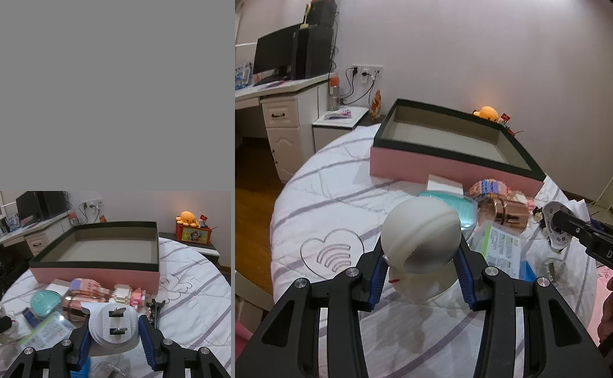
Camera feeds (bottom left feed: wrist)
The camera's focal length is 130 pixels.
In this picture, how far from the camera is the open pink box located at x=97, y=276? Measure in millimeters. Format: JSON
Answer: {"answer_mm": 216}
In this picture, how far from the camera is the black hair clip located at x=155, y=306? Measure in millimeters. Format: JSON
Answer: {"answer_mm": 182}
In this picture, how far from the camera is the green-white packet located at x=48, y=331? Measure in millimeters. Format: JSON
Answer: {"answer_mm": 147}
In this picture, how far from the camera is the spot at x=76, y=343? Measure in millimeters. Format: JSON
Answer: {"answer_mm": 74}
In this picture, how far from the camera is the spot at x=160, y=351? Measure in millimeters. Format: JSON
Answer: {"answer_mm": 69}
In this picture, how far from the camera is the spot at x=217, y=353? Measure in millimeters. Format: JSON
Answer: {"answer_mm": 114}
